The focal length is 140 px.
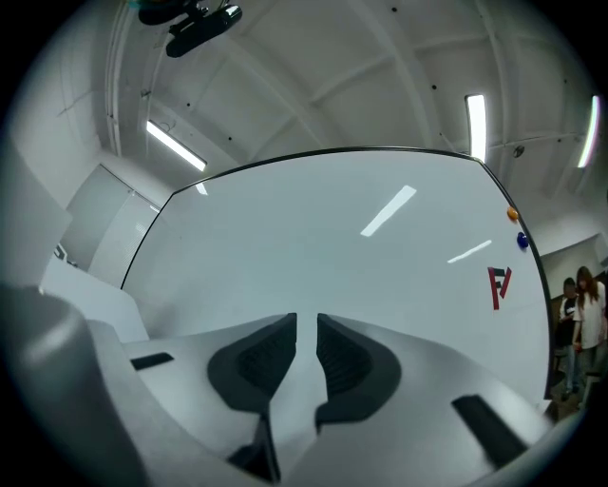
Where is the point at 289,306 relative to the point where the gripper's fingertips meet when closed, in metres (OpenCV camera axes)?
(-0.012, 0.024, 0.057)

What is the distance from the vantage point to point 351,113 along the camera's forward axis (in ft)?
5.89

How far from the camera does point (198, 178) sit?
2.69m

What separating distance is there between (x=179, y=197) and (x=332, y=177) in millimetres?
680

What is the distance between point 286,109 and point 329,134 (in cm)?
85.2

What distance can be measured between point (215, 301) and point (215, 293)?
0.01 meters

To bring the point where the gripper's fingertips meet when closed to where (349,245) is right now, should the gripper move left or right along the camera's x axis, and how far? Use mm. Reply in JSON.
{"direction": "right", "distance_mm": 66}

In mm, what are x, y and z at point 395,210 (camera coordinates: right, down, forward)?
(139, -49, 197)

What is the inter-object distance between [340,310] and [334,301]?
11 millimetres

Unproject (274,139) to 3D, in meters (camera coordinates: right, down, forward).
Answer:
(-0.587, -1.946, 2.342)

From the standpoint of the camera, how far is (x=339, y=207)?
0.23m

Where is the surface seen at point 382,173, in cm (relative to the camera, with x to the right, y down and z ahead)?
(15.4, -13.7, 25.0)

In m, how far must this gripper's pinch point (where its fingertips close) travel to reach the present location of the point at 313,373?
0.08

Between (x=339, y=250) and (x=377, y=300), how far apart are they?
7.7cm

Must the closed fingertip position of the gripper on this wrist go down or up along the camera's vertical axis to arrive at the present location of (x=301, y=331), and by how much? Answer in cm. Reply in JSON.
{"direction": "down", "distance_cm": 4.6}

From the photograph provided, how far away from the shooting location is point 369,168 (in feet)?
0.88

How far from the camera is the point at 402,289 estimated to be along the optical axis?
14.0cm

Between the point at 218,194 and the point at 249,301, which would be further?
the point at 218,194

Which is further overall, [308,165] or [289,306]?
[308,165]

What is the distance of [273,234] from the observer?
9.18 inches

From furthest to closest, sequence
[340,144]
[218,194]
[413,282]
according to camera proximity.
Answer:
1. [340,144]
2. [218,194]
3. [413,282]

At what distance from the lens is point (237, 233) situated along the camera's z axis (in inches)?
10.21

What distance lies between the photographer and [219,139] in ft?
7.60

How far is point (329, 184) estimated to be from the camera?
0.880 ft

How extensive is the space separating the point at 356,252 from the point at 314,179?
7.44 inches

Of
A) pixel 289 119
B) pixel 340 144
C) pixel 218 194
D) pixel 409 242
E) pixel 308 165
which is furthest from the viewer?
pixel 340 144
